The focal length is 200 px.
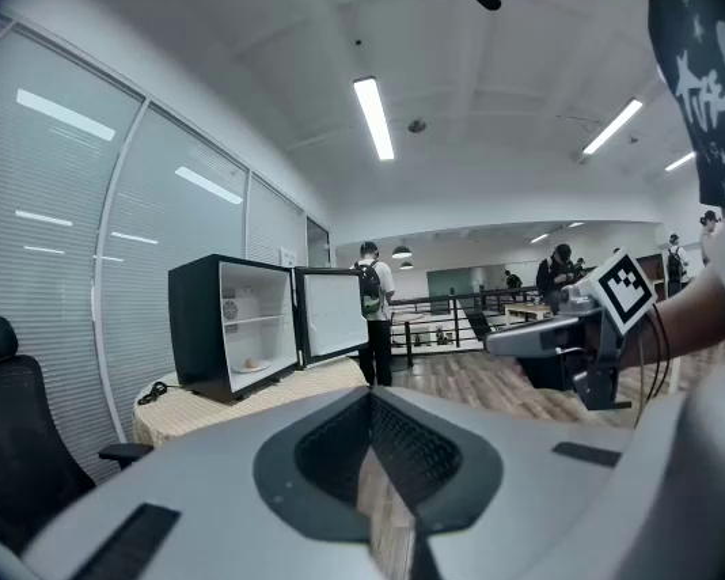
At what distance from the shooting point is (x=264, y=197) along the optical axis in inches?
76.65

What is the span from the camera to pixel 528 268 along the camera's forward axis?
3598 millimetres

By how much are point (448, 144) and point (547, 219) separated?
6.806 ft

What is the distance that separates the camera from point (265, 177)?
193.3 centimetres

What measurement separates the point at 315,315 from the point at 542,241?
4.888m

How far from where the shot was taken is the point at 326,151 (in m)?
2.782

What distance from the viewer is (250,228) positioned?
1730 millimetres

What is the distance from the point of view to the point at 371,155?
3007 millimetres

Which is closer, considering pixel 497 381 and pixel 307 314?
pixel 307 314

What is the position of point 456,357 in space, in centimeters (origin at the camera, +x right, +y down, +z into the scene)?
(148.1, 107.0, 298.2)

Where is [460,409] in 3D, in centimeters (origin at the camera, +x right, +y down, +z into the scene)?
(4.3, 5.2, 7.8)

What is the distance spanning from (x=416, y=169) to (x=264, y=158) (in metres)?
2.476

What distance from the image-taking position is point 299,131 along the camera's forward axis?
2.285 metres

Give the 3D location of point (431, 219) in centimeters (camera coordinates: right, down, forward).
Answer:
(114.4, -117.9, 323.0)

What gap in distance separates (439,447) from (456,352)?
12.217 feet

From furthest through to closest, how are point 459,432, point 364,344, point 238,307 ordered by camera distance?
point 364,344
point 238,307
point 459,432

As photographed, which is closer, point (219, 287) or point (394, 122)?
point (219, 287)

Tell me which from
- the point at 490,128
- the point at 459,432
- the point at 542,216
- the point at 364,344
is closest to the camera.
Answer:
the point at 459,432

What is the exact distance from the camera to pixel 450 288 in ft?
13.427

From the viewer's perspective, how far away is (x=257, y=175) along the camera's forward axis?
1813mm

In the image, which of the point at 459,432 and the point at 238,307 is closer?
the point at 459,432

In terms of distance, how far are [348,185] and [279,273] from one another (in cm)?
325.8

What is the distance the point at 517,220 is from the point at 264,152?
379.4 cm
